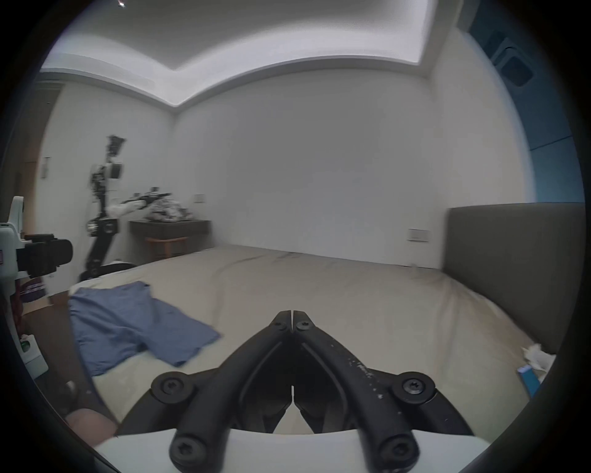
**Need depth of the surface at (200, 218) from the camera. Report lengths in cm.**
Close to 179.6 cm.

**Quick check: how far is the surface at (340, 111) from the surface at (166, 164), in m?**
Approximately 2.337 m.

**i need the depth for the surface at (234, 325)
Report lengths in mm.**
That's 487 mm.

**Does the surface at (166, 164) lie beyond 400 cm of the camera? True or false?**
False

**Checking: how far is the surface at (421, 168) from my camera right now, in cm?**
Close to 110.1 cm.

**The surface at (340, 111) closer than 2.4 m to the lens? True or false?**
True

